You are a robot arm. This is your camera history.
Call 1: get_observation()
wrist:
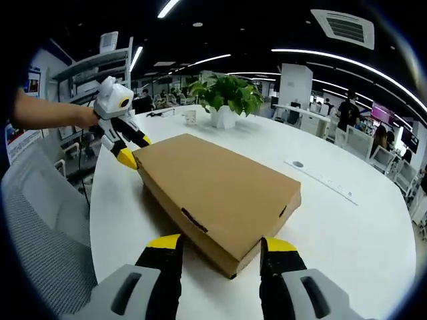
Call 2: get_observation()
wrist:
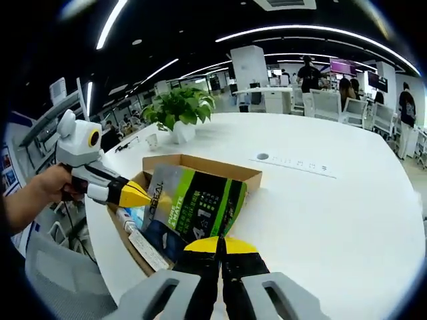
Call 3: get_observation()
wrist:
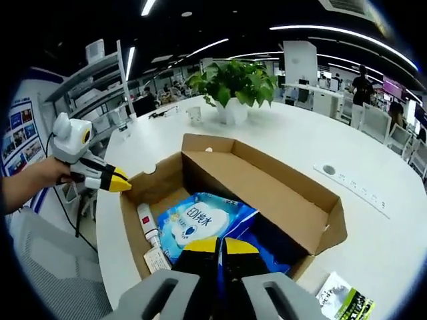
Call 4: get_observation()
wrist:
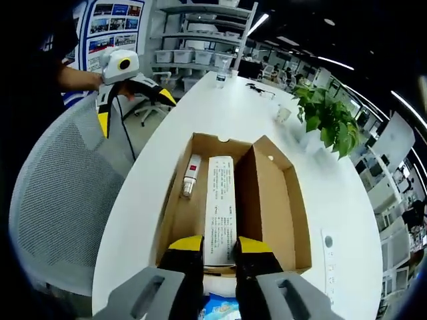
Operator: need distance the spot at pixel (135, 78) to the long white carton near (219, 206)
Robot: 30.7 centimeters.
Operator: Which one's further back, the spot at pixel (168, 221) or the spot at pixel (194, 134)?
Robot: The spot at pixel (194, 134).
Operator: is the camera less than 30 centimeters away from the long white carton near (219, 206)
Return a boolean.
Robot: True
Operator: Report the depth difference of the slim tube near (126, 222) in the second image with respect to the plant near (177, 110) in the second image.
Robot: -32.4 centimeters.
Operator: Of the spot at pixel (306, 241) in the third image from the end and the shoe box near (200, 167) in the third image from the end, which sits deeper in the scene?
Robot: The shoe box near (200, 167) in the third image from the end.
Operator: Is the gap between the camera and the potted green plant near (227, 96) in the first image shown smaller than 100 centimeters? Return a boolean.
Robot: True
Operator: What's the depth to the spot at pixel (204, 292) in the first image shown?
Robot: 13.3 centimeters.
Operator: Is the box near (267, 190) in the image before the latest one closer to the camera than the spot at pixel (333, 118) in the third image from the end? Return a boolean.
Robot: True
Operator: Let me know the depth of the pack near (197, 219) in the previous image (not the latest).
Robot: 15.8 centimeters.
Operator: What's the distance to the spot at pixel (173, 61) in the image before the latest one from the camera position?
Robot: 472.4 centimeters.
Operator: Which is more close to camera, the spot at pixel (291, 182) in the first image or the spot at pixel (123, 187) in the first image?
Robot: The spot at pixel (291, 182) in the first image.
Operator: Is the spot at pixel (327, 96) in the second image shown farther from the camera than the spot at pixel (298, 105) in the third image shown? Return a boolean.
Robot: False
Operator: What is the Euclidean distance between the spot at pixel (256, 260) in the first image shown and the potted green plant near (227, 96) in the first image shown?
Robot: 63.4 centimeters.
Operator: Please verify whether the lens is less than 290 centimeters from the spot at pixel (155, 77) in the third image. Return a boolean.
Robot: False
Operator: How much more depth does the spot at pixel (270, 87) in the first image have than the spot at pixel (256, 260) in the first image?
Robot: 495.1 centimeters.
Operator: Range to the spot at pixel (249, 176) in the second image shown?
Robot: 34.4 centimeters.
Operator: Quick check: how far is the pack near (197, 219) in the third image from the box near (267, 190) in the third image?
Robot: 12.2 centimeters.
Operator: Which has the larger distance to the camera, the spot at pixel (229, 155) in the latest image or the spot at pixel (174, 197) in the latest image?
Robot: The spot at pixel (229, 155) in the latest image.
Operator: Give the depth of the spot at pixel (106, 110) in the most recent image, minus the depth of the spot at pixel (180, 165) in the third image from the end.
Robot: -31.4 centimeters.
